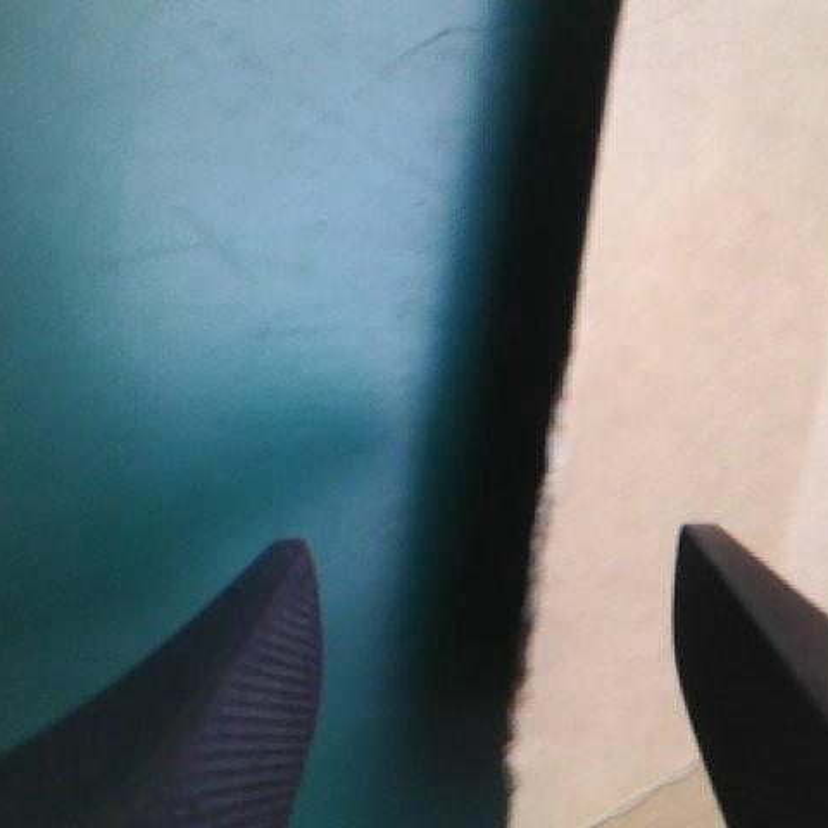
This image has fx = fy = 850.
Question: Looking down the gripper's axis, how far ahead of the tips is the spot at pixel (x=752, y=311)? A rough figure will do. Write numbers in words.
Answer: four inches

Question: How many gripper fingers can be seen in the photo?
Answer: Two gripper fingers can be seen.

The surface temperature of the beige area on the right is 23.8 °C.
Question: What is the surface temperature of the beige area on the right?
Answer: The beige area's surface temperature is 23.8 °C.

Question: Going by the picture from the wrist, should the gripper shift up or shift down to point at the spot at pixel (x=752, y=311)?
Answer: up

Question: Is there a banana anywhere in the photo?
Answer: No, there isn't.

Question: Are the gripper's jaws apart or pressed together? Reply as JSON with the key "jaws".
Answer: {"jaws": "apart"}

